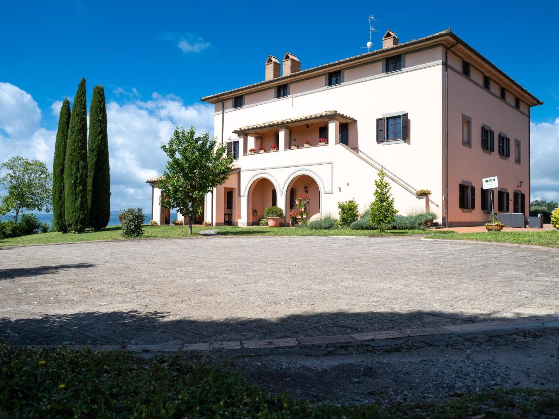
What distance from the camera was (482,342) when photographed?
386cm

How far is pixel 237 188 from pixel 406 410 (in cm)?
2756

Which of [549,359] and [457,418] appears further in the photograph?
[549,359]

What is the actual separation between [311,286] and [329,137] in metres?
19.1

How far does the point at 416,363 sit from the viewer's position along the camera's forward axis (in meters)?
3.37

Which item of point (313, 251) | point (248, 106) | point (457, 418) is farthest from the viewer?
point (248, 106)

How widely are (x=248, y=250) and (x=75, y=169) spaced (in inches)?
666

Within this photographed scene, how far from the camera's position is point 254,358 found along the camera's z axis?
347 cm

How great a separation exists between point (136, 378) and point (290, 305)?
2755 mm

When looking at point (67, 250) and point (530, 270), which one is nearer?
point (530, 270)

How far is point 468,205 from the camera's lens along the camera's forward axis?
77.8ft

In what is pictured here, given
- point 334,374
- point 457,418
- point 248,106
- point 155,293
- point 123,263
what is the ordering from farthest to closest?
1. point 248,106
2. point 123,263
3. point 155,293
4. point 334,374
5. point 457,418

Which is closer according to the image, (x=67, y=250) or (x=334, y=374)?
(x=334, y=374)

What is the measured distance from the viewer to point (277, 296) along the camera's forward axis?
5887mm

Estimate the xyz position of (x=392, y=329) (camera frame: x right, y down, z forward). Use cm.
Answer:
(117, 125, 424)

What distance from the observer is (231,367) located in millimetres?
3216

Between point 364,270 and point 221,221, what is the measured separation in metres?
22.5

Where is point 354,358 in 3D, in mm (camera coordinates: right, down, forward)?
(639, 1279, 3490)

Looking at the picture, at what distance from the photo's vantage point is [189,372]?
306 cm

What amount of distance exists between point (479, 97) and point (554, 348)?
2524cm

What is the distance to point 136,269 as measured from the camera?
28.5 feet

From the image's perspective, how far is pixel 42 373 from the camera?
274 cm

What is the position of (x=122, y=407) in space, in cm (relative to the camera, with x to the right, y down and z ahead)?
(-95, 119, 244)
